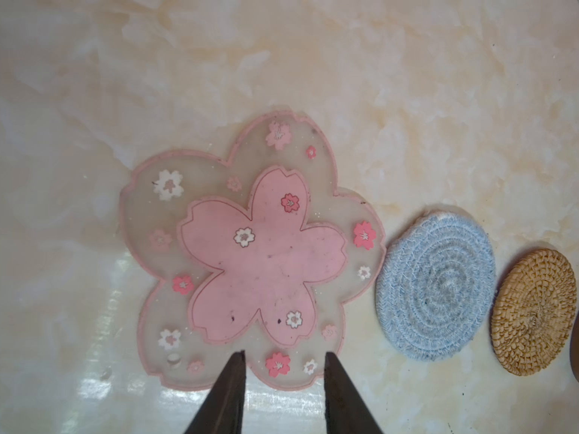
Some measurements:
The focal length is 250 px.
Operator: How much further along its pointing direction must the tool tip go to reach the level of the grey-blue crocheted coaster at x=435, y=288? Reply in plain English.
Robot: The approach depth from the fingertips to the grey-blue crocheted coaster at x=435, y=288 is about 7.9 centimetres.
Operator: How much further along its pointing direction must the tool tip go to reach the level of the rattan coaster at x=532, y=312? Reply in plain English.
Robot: The approach depth from the fingertips to the rattan coaster at x=532, y=312 is about 10.0 centimetres.
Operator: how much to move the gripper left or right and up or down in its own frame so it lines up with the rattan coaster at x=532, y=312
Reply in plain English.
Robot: The alignment correction needed for the rattan coaster at x=532, y=312 in the gripper's own frame is 21.7 centimetres right and 7.8 centimetres down.
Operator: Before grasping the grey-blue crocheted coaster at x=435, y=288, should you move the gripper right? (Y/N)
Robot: Y
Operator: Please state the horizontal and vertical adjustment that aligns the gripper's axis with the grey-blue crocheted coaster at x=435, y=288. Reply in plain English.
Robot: The in-plane displacement from the gripper axis to the grey-blue crocheted coaster at x=435, y=288 amounts to 10.8 centimetres right and 3.5 centimetres down.
